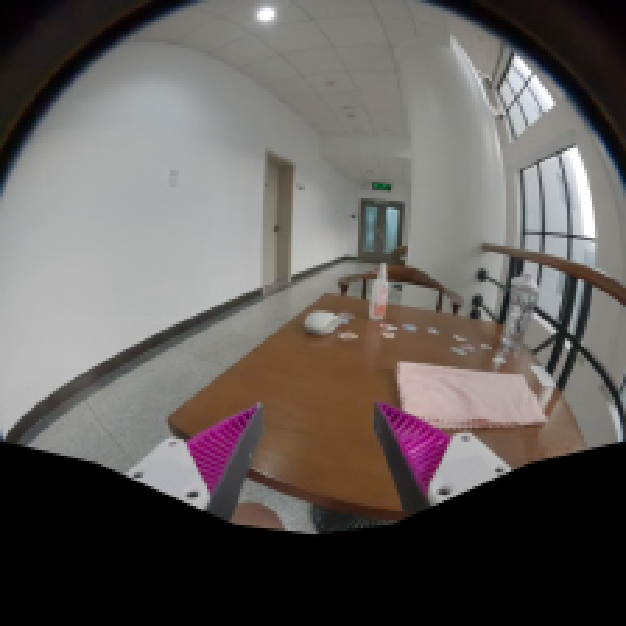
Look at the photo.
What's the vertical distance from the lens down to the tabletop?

approximately 23.1 centimeters

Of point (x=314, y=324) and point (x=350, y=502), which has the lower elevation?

point (x=350, y=502)

